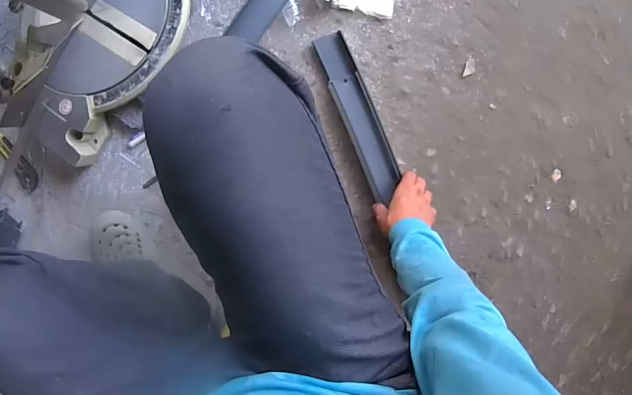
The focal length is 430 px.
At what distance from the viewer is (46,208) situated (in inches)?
27.19

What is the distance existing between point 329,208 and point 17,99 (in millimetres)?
554

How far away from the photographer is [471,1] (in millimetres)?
728

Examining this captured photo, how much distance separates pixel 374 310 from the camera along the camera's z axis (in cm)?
39.4

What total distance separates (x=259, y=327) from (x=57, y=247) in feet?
1.845

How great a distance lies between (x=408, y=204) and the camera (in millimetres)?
673

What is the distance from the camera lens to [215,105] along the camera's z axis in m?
0.281

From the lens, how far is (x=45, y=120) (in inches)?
23.67

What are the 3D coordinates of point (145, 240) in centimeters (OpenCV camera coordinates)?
(-29.4, 7.2, 69.9)

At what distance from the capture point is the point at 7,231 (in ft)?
2.146

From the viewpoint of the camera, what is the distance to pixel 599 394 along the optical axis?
38.45 inches

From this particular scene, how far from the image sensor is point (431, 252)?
21.57 inches

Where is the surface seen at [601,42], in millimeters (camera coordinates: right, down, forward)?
(655, -366, 777)

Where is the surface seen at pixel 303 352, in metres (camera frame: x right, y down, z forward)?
(-0.010, 0.138, 0.366)
